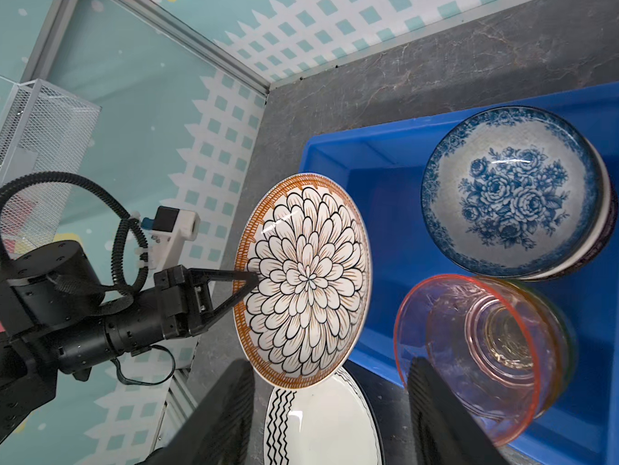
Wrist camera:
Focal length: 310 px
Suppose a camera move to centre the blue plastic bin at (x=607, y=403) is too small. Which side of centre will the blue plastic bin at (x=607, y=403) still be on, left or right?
right
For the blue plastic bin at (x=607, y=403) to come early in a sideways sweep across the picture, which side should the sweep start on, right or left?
right
